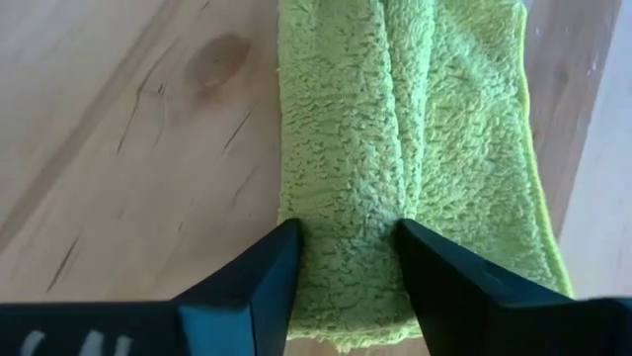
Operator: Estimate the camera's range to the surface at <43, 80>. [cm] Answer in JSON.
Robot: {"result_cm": 9.9}
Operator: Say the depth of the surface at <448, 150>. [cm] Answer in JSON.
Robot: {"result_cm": 11.9}
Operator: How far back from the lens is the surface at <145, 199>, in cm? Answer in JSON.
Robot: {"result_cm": 9.8}
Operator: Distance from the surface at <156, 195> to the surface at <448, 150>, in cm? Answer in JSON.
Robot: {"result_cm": 10.2}
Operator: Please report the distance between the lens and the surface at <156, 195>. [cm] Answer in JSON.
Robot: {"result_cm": 9.9}
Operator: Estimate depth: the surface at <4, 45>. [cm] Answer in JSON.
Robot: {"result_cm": 9.9}
